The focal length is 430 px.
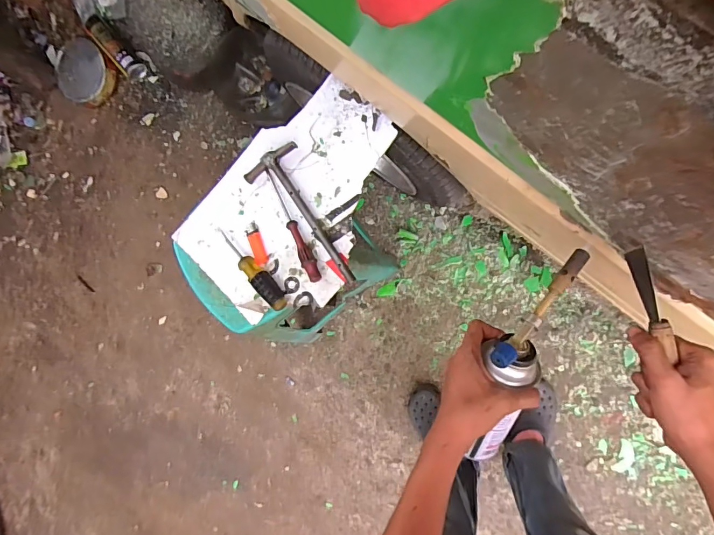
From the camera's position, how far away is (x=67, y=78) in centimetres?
129.0

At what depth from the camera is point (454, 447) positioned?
1.334 ft

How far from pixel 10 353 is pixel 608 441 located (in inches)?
69.39

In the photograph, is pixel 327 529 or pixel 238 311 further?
pixel 327 529

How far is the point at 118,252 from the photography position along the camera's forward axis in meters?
1.324

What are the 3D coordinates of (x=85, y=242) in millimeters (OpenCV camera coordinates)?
(-847, -78, 1339)

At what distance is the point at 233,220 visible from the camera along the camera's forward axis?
29.28 inches

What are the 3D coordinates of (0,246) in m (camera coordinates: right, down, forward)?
(-1.169, -0.070, 1.404)

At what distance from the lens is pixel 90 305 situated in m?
1.345

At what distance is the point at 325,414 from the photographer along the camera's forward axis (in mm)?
1191

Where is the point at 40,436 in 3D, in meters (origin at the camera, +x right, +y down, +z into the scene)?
(-0.995, 0.533, 1.348)

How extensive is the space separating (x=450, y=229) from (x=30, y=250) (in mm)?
1323

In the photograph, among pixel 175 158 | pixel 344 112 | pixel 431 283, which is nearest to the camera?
pixel 344 112

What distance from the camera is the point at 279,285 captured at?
28.29 inches

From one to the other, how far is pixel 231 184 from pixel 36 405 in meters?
1.159

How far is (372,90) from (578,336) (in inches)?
31.83

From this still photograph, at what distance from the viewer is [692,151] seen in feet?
0.813

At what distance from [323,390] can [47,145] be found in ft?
3.863

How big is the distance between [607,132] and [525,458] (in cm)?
83.0

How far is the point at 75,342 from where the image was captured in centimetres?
133.9

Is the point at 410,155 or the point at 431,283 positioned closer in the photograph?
the point at 410,155

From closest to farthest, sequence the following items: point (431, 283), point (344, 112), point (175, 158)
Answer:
point (344, 112), point (431, 283), point (175, 158)

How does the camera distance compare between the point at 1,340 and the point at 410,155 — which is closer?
the point at 410,155
